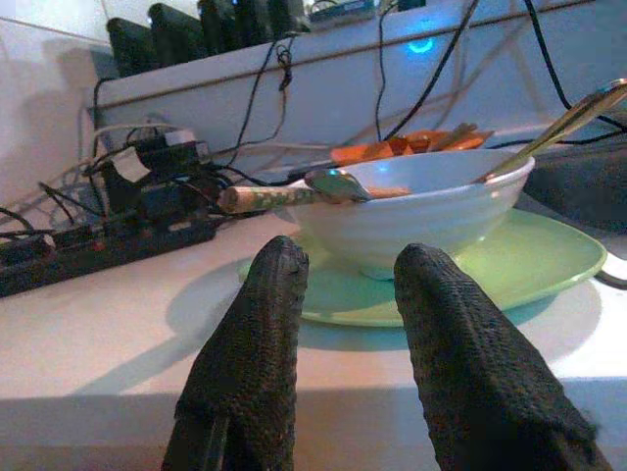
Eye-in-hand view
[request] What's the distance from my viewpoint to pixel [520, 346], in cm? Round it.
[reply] 6cm
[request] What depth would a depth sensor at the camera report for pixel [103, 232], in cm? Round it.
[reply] 46cm
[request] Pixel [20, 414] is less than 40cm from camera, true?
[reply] Yes
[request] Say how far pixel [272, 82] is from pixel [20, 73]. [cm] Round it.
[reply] 39cm
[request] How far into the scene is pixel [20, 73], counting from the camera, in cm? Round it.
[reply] 60cm
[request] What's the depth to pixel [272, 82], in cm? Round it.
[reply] 65cm
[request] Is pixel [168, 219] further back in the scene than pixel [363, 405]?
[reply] Yes
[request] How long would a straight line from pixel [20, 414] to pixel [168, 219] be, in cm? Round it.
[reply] 26cm
